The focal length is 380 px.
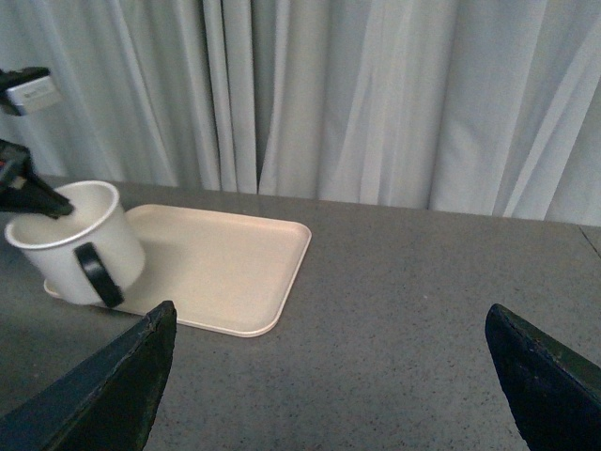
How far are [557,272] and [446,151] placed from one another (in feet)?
0.743

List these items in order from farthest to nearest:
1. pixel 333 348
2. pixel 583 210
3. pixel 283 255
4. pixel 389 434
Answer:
pixel 583 210, pixel 283 255, pixel 333 348, pixel 389 434

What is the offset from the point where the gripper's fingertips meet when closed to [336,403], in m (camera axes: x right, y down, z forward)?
(0.025, 0.136, 0.241)

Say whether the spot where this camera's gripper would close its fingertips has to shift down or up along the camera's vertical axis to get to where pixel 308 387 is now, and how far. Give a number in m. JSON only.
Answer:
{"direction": "down", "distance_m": 0.128}

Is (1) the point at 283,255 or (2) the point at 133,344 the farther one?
(1) the point at 283,255

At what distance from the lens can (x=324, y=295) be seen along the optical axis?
18.21 inches

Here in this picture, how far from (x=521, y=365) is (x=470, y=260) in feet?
1.556

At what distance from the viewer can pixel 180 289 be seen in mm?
471

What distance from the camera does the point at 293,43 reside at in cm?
54.1

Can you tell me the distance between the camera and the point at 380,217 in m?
0.626

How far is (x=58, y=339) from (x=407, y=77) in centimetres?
55.1

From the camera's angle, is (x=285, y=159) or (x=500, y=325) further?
(x=285, y=159)

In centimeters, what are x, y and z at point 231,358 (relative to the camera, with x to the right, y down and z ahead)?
(-7.1, 13.2, 38.4)

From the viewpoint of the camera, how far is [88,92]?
65.5 centimetres

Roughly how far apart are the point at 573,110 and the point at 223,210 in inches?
20.93

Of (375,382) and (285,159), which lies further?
(285,159)

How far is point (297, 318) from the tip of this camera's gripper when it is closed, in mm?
340

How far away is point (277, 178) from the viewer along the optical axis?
0.675 meters

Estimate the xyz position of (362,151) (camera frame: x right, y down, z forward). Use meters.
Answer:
(0.100, -0.126, 0.600)

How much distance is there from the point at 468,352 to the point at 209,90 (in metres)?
0.527

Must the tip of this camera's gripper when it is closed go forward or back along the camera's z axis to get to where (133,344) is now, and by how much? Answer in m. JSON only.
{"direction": "back", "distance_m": 0.021}

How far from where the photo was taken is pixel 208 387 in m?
0.356

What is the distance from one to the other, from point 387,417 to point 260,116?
18.91 inches

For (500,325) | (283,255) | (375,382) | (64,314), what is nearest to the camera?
(500,325)

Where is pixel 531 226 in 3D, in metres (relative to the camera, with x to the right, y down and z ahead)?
(0.369, -0.005, 0.594)

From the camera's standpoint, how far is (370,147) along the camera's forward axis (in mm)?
584

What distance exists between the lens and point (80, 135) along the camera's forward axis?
718 mm
